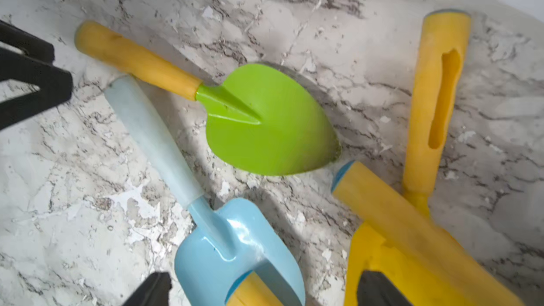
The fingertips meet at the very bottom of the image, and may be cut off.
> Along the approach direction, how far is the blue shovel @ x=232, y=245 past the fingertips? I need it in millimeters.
85 mm in the pointing direction.
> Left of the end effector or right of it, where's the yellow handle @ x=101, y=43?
For the yellow handle @ x=101, y=43, it's left.
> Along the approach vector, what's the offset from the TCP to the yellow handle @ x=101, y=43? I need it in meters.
It's 0.156 m.
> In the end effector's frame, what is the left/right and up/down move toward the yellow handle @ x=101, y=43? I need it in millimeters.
Shift 116 mm left and 41 mm up.
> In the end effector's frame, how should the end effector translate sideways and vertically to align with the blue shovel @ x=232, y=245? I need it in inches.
You'd move 0.7 in left and 2.9 in down.
